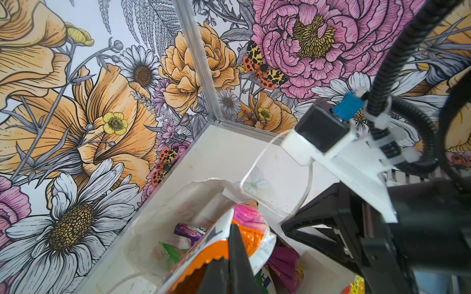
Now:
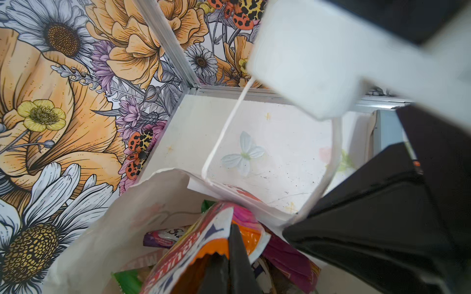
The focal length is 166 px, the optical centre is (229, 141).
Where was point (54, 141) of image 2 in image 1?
[115, 143]
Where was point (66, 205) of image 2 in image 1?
[106, 194]
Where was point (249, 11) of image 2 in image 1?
[273, 78]
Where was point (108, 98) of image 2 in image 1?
[156, 118]
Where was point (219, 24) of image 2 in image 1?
[249, 81]
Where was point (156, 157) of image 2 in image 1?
[178, 171]
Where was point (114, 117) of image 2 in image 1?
[156, 132]
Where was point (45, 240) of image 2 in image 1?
[84, 219]
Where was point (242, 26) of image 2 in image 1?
[266, 86]
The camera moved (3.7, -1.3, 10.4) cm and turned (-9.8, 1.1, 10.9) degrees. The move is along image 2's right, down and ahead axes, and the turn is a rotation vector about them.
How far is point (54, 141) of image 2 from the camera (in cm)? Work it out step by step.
Same point in image 1: (115, 143)
Lens distortion: small
Without the rotation = (115, 143) rotated by (9.8, -1.1, -10.9) degrees = (110, 137)
Disparity in x = 110 - 54 = 56 px
Pixels from centre = 110 - 229 = -119 px
Depth = (focal length · move right - pixels from centre · move ahead) / disparity = (166 · 3.7 - (-119) · 10.4) / 56 = (614.2 - (-1237.6)) / 56 = 1851.8 / 56 = 33.1 cm
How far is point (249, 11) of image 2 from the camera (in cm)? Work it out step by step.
Same point in image 1: (273, 78)
Lens distortion: small, but non-square pixels can throw off triangulation
Depth by eye ≈ 38.1 cm
